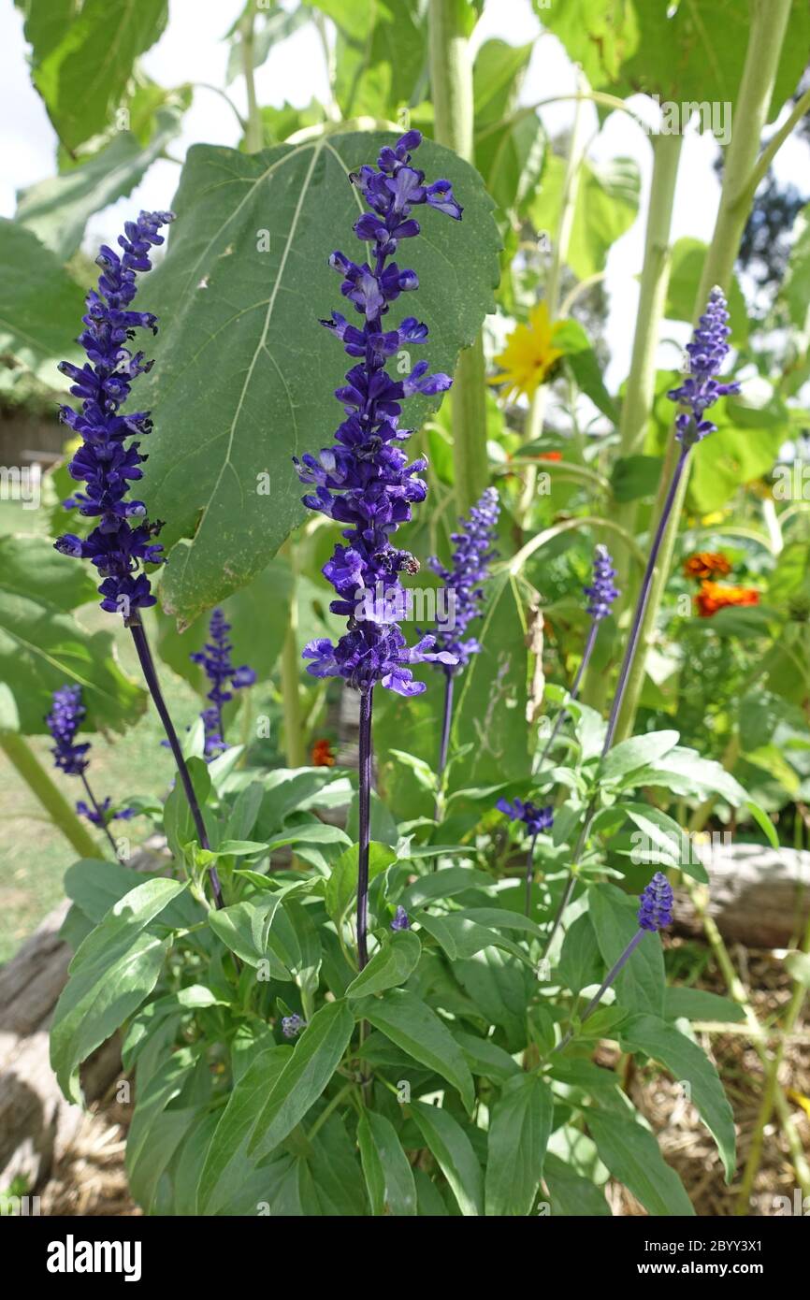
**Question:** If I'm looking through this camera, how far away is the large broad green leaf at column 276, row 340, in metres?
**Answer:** Roughly 0.400 m

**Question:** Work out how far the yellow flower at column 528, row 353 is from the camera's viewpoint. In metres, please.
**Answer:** Roughly 0.698 m

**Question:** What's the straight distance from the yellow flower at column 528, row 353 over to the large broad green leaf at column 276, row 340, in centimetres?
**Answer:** Roughly 33.0 cm

